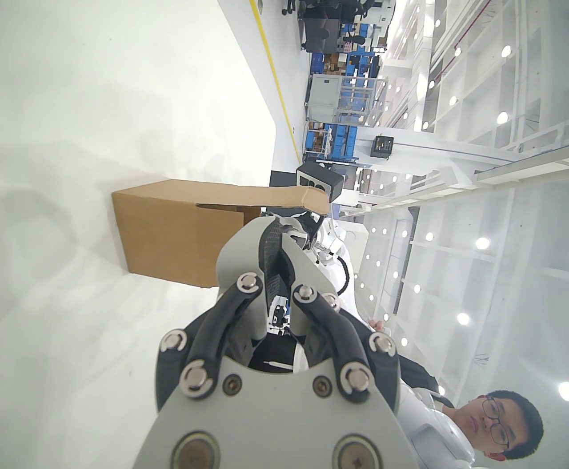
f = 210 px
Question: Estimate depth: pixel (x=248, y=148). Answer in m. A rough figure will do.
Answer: 0.5 m

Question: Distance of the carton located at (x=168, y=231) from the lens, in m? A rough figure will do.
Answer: 0.2 m

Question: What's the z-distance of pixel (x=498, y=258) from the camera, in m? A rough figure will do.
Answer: 4.1 m

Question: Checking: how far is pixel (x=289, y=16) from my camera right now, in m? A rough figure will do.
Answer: 2.8 m

